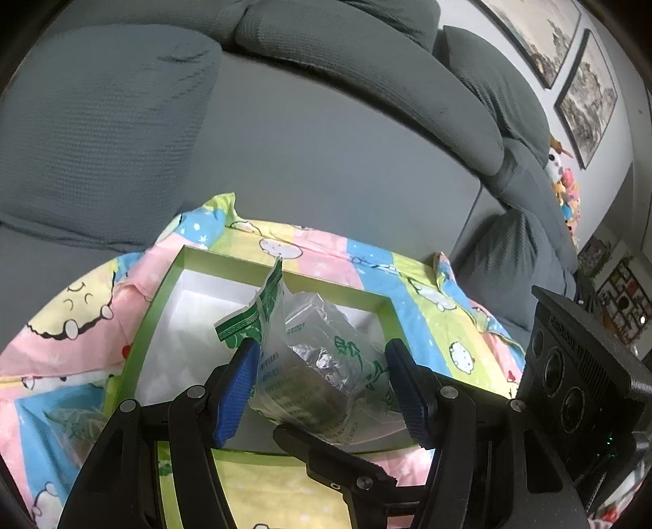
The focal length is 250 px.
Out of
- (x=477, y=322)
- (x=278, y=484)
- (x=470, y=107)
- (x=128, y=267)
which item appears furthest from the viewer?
(x=477, y=322)

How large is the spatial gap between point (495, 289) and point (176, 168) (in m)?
0.762

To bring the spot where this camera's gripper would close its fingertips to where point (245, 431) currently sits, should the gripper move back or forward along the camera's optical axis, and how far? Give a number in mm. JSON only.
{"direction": "forward", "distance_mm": 61}

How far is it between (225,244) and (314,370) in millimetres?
359

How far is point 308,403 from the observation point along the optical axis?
9.6cm

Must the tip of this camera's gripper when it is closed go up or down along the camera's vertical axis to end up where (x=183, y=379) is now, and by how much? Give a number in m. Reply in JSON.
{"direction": "down", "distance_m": 0.065}

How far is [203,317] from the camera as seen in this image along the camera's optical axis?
27.0 centimetres

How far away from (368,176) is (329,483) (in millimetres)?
527

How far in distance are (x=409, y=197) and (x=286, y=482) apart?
1.910 ft

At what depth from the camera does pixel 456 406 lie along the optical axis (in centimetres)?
6.5

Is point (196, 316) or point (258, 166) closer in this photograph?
point (196, 316)

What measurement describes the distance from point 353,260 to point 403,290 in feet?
0.404

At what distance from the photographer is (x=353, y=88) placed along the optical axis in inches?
15.39

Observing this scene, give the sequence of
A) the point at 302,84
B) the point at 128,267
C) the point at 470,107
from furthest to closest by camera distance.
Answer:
the point at 470,107 → the point at 302,84 → the point at 128,267

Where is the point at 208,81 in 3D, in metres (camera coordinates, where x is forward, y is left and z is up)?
(0.243, 0.161, 0.276)

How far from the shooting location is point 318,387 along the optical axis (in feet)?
0.304

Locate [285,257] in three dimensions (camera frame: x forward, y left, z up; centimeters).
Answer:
(43.6, 6.6, 3.7)

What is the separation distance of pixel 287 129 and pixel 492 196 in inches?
24.65

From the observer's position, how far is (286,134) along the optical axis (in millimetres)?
415

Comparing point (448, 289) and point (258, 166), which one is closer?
point (258, 166)

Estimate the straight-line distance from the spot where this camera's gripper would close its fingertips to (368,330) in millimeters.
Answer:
235

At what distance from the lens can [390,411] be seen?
0.102 metres

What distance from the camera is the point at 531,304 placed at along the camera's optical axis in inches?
24.10

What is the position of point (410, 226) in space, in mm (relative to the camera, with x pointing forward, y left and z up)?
(588, -215, 130)

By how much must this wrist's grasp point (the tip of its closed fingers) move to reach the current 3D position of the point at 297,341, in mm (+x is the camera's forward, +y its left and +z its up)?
(-32, 10, 9)

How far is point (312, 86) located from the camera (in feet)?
1.237

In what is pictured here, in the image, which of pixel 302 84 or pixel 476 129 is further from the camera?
pixel 476 129
